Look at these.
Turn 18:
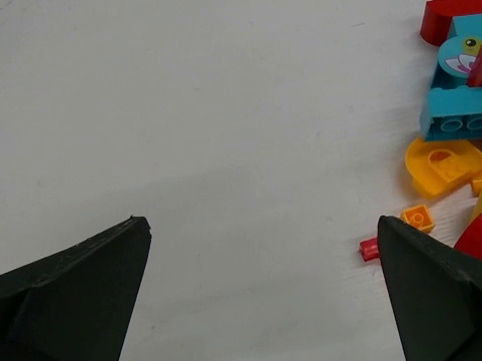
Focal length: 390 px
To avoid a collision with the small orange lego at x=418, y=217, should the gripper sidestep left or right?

left

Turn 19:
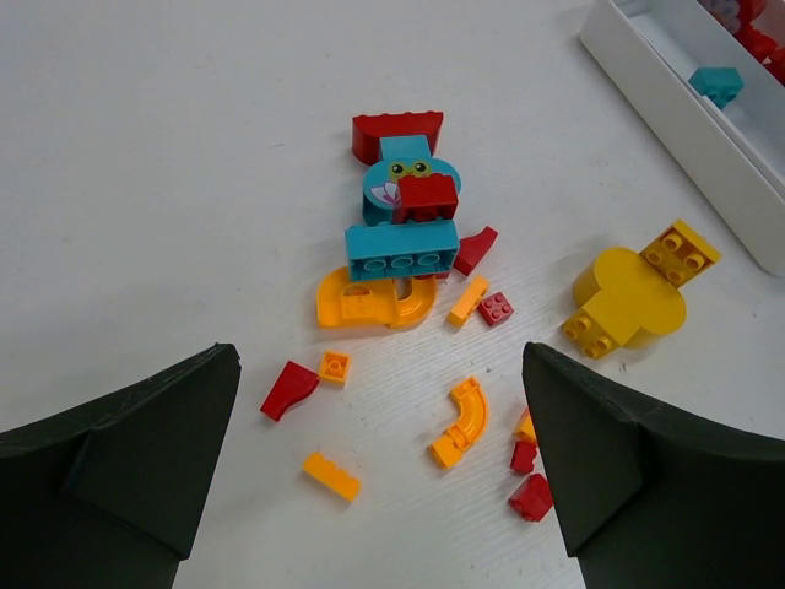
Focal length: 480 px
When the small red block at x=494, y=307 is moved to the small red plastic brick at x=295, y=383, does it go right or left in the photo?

left

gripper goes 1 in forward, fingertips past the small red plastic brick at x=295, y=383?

no

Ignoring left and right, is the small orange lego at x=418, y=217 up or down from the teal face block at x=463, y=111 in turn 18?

down

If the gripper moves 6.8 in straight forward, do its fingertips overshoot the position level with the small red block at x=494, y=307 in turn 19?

yes

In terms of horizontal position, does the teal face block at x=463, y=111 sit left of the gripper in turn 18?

no

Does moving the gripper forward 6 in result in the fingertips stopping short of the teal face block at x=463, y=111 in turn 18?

no

